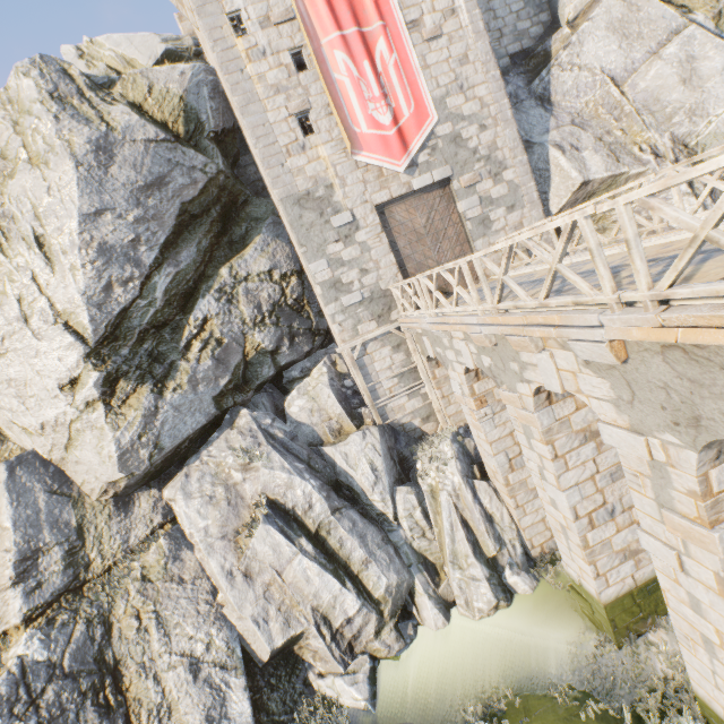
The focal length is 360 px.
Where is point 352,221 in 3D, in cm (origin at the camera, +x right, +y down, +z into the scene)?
(-33, -490, 1260)

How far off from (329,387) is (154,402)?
5.82 metres

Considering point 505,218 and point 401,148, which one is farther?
point 505,218

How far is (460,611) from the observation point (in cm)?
1070

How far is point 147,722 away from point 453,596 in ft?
29.1

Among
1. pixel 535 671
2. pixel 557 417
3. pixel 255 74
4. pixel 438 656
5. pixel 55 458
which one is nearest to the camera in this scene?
pixel 557 417

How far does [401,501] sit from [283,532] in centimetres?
387

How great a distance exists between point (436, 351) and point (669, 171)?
6.60 meters

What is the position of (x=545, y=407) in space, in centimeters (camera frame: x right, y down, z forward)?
(366, 91, 721)

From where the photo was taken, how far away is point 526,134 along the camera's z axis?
1473cm

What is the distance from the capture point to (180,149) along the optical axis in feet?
41.2

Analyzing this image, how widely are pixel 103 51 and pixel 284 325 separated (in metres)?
13.2

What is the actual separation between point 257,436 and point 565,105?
17608mm

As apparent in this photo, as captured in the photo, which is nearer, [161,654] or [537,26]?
[161,654]

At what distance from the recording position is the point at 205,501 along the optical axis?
1172 cm

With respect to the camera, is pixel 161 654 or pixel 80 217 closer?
pixel 161 654

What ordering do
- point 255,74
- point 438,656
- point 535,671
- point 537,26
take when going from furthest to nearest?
point 537,26, point 255,74, point 438,656, point 535,671

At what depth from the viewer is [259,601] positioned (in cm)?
1057

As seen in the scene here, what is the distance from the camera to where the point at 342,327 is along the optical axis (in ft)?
42.5

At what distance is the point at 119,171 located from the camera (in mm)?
11594

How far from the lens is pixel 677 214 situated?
119 inches

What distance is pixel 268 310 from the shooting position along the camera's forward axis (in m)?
13.6

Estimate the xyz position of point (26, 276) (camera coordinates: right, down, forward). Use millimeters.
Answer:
(-10590, -2697, 11430)
